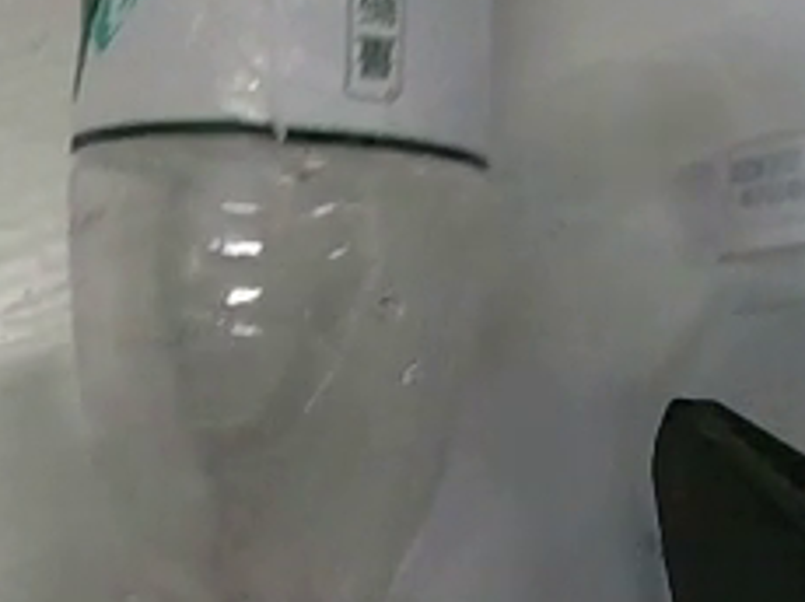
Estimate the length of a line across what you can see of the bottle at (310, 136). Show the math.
Physical span ≈ 5.8 cm
Edge pixels: (76, 130), (489, 141)
Span in pixels = sqrt((489 - 76)^2 + (141 - 130)^2) = 413 px
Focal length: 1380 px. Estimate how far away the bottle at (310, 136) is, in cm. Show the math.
Depth = focal length * physical span / span in pixels = 1380 * 5.8 / 413 = 19.4 cm
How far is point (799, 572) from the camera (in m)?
0.105
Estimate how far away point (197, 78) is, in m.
0.182
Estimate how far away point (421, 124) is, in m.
0.186
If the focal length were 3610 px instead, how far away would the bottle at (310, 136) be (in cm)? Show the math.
Depth = focal length * physical span / span in pixels = 3610 * 5.8 / 413 = 50.7 cm
